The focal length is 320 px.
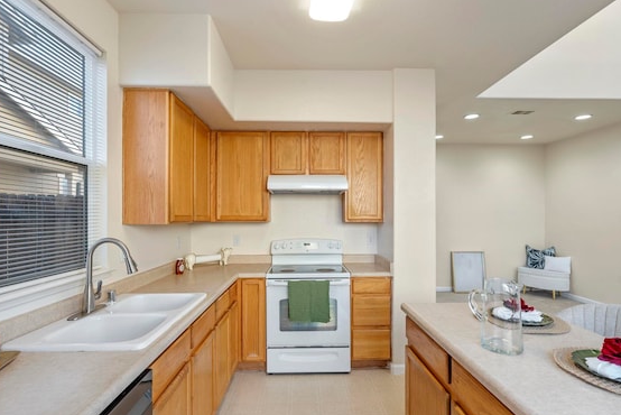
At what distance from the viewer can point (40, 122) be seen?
1.52m

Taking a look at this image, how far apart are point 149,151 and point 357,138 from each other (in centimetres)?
189

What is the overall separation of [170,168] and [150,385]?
4.69ft

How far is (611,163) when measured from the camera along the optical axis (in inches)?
180

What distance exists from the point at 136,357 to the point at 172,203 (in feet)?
4.16

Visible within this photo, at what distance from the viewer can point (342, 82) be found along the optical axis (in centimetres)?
289

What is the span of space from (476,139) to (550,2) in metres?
3.71

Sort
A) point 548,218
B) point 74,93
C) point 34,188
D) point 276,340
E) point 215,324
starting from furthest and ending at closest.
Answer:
point 548,218 > point 276,340 > point 215,324 > point 74,93 > point 34,188

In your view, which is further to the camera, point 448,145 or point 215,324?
point 448,145

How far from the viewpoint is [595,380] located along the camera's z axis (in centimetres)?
87

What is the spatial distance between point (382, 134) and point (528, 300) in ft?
13.3

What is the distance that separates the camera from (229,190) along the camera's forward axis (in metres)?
3.19

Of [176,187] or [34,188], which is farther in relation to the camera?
[176,187]

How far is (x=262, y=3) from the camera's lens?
2.00 metres

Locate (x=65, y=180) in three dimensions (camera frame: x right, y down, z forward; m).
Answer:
(-1.28, -0.14, 1.68)

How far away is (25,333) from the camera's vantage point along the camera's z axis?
1.31 meters

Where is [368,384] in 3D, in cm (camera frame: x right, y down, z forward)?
(48, 149, 263)

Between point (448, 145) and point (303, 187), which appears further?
point (448, 145)

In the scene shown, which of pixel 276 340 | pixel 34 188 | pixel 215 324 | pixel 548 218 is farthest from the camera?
pixel 548 218

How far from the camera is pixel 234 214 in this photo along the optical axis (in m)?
3.20

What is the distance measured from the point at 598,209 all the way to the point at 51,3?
21.2 feet

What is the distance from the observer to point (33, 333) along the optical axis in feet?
4.29

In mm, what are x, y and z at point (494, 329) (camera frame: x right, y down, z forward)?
(672, 444, 1147)
